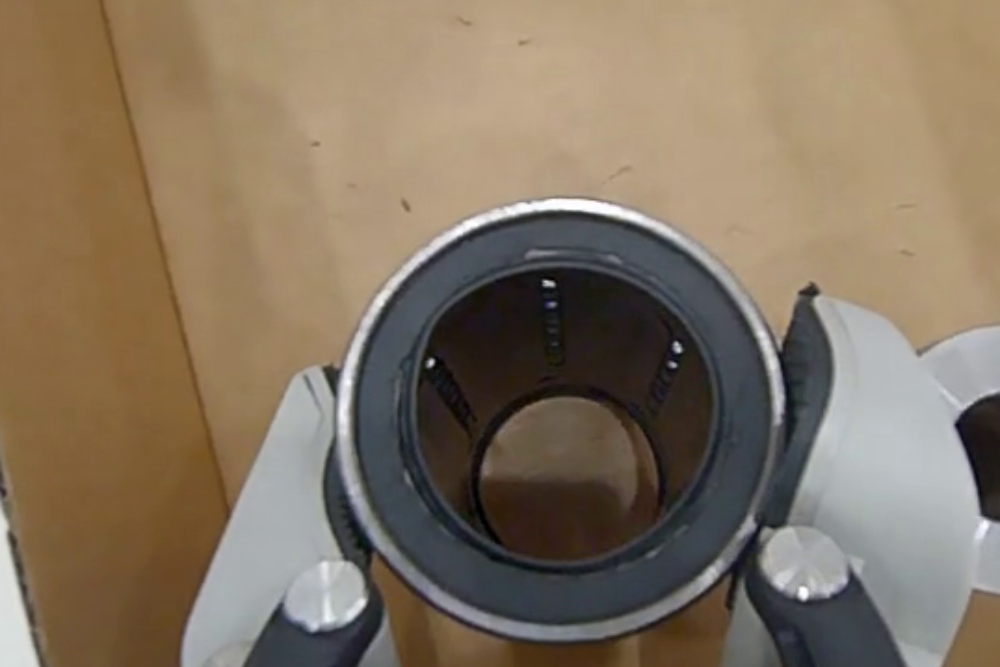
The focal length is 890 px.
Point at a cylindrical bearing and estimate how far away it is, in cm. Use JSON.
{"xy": [515, 476], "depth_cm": 17.1}
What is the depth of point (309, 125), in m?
0.179
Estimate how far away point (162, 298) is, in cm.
16.9
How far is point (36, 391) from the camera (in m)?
0.122
